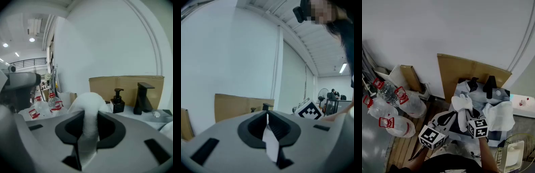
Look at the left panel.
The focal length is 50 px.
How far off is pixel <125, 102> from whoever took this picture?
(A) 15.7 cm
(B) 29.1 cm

(B)

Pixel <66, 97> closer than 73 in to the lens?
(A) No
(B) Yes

(B)

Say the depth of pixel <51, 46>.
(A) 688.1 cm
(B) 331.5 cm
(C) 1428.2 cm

(B)

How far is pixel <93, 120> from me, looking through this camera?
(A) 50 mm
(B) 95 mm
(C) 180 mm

(B)

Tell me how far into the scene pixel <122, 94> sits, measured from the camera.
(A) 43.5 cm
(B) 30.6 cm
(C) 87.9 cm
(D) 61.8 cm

(B)

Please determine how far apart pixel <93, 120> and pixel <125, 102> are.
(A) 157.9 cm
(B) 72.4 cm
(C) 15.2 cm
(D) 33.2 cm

(D)

